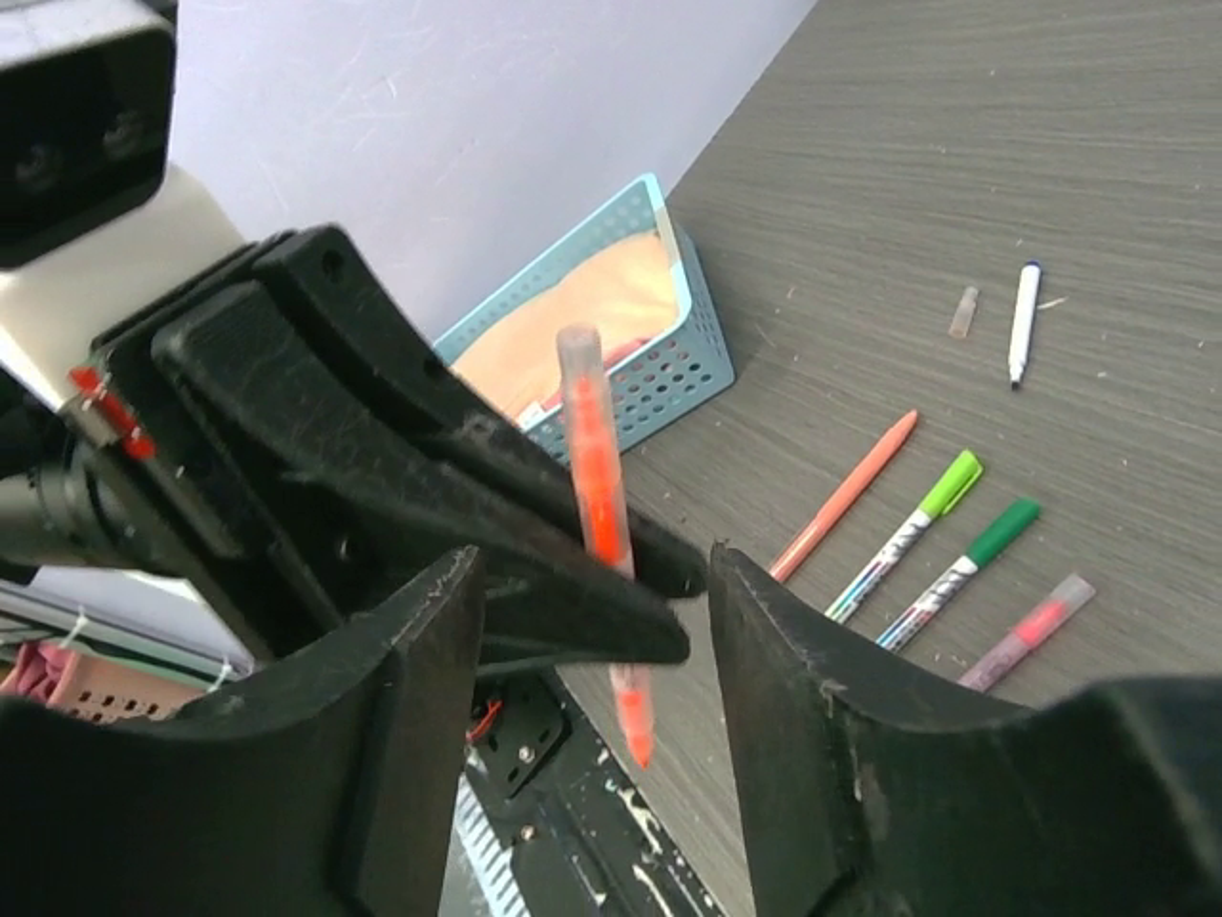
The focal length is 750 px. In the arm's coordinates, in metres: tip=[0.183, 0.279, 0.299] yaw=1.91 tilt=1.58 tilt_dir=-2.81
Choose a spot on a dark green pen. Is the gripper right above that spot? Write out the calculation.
Dark green pen: pixel (1007, 526)
Where the gripper would land: (648, 598)
Error right in the picture ≈ 0.051 m
Error up in the picture ≈ 0.139 m
Picture right, in the arm's axes = (cos(yaw), sin(yaw)) = (cos(1.91), sin(1.91)) = (-0.333, 0.943)
Picture up, in the arm's axes = (-sin(yaw), cos(yaw)) = (-0.943, -0.333)
Move = error right · picture right + error up · picture up = 0.051 · (-0.333, 0.943) + 0.139 · (-0.943, -0.333) = (-0.148, 0.002) m
Target = tip + move = (0.183, 0.279) + (-0.148, 0.002) = (0.035, 0.281) m
Length of the move = √((-0.148)² + 0.002²) = 0.148 m
Lined up (within 0.02 m)? 0.148 ≥ 0.02, so no
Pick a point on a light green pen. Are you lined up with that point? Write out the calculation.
Light green pen: pixel (965, 469)
Where the gripper would land: (648, 598)
Error right in the picture ≈ 0.043 m
Error up in the picture ≈ 0.180 m
Picture right, in the arm's axes = (cos(yaw), sin(yaw)) = (cos(1.91), sin(1.91)) = (-0.333, 0.943)
Picture up, in the arm's axes = (-sin(yaw), cos(yaw)) = (-0.943, -0.333)
Move = error right · picture right + error up · picture up = 0.043 · (-0.333, 0.943) + 0.180 · (-0.943, -0.333) = (-0.184, -0.019) m
Target = tip + move = (0.183, 0.279) + (-0.184, -0.019) = (-0.001, 0.260) m
Length of the move = √((-0.184)² + (-0.019)²) = 0.185 m
Lined up (within 0.02 m)? 0.185 ≥ 0.02, so no
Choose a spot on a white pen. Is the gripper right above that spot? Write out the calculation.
White pen: pixel (1028, 281)
Where the gripper would land: (648, 598)
Error right in the picture ≈ 0.114 m
Error up in the picture ≈ 0.284 m
Picture right, in the arm's axes = (cos(yaw), sin(yaw)) = (cos(1.91), sin(1.91)) = (-0.333, 0.943)
Picture up, in the arm's axes = (-sin(yaw), cos(yaw)) = (-0.943, -0.333)
Move = error right · picture right + error up · picture up = 0.114 · (-0.333, 0.943) + 0.284 · (-0.943, -0.333) = (-0.306, 0.013) m
Target = tip + move = (0.183, 0.279) + (-0.306, 0.013) = (-0.123, 0.292) m
Length of the move = √((-0.306)² + 0.013²) = 0.306 m
Lined up (within 0.02 m)? 0.306 ≥ 0.02, so no
